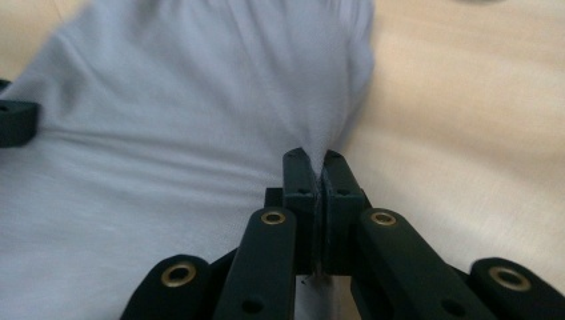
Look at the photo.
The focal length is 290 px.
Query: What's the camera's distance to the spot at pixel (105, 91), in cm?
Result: 14cm
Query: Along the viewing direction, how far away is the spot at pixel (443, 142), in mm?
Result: 122mm
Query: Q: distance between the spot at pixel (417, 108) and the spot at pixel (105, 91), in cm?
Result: 15cm
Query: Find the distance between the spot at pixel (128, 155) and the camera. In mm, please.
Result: 123mm
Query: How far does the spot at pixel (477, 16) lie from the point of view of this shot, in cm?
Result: 14cm
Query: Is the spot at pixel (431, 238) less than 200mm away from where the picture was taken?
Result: Yes
